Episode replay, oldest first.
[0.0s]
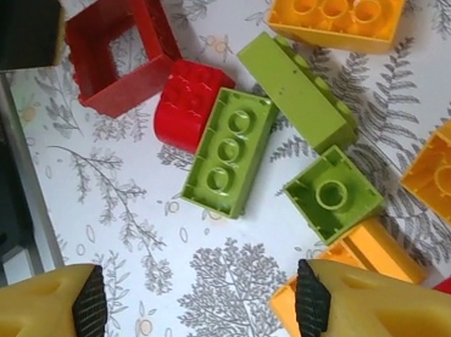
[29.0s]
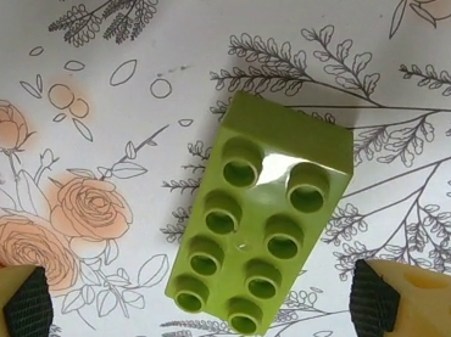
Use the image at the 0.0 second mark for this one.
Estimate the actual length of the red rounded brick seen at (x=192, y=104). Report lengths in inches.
1.9
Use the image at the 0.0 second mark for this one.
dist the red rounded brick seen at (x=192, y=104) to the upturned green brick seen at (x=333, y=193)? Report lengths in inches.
3.5
